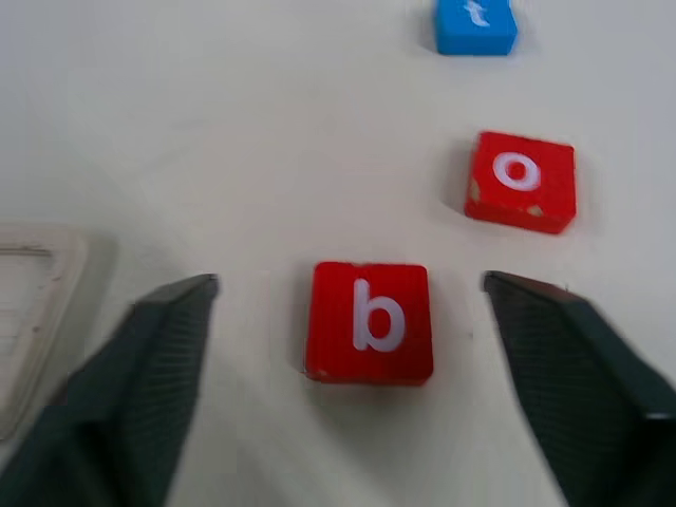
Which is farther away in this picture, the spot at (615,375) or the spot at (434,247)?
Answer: The spot at (434,247).
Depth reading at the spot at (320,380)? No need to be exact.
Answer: 10 cm.
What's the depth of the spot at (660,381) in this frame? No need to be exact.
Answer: 6 cm.
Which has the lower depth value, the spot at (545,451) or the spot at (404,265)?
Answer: The spot at (545,451).
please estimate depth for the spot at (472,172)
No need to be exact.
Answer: 13 cm.
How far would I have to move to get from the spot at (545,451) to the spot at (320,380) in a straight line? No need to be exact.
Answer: 5 cm.
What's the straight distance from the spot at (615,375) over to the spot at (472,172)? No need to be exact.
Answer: 8 cm.
